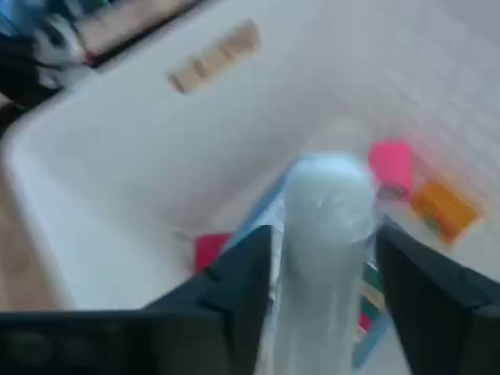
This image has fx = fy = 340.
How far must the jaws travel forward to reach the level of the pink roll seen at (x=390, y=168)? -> Roughly 25.8 cm ahead of the tips.
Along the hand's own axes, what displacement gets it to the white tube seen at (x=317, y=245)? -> 0.5 cm to the left, 0.2 cm up and 0.4 cm back.
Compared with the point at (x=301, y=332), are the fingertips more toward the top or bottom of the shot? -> The fingertips are nearer the top of the shot than the point at (x=301, y=332).
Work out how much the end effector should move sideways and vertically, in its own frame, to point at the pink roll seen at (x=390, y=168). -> You'd move 8.6 cm to the right and 5.4 cm down.
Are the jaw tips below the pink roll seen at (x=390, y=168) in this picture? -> Yes.
